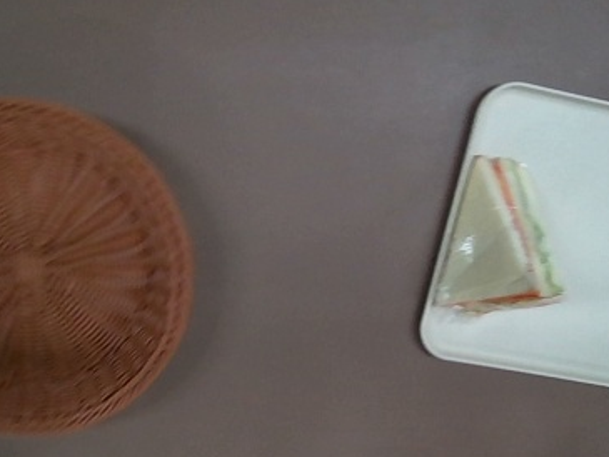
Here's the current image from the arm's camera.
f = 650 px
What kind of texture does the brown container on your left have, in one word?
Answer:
Woven
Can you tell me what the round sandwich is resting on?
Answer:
The sandwich is actually triangular, and it's resting on a white tray.
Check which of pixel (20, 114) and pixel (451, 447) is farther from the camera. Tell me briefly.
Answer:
Pixel (451, 447).
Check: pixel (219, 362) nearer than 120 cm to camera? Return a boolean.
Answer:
True
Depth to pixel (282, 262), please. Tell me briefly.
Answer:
Close to 61.4 cm.
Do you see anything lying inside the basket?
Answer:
No, it looks empty.
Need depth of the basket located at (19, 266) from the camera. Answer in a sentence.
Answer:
The depth is 55.8 cm.
